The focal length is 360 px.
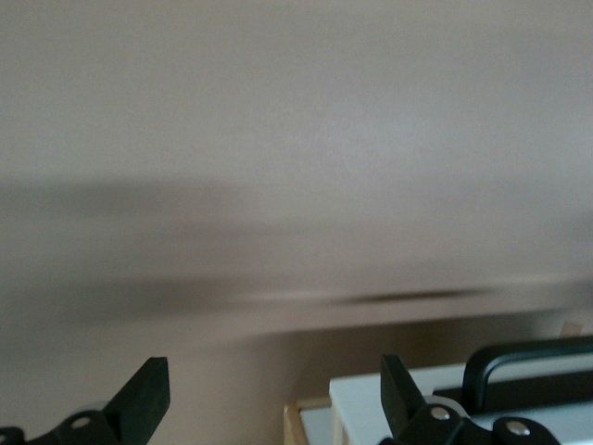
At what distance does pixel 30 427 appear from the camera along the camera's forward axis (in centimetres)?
31.5

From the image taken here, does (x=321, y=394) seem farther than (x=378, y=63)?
Yes

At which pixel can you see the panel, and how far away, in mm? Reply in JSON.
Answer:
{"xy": [358, 413], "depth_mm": 214}

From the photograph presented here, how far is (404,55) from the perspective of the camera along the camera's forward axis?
328 millimetres

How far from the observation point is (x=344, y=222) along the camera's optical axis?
344 millimetres

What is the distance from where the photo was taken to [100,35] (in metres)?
0.276

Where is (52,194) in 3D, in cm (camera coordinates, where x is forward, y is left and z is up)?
(28.7, 19.9, 2.6)

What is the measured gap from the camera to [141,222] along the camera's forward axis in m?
0.305

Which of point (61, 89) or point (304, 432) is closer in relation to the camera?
point (61, 89)

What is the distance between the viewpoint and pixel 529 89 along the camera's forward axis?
1.184 feet

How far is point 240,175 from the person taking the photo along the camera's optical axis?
316 mm

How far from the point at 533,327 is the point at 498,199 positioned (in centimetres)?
16.3

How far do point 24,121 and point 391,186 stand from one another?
313 mm

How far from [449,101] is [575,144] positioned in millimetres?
160

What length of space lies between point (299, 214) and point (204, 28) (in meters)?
0.175

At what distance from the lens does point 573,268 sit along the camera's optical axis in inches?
16.18

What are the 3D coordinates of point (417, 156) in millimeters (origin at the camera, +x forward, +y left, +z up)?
(348, -114, 68)

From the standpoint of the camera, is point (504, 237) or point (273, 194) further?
point (504, 237)
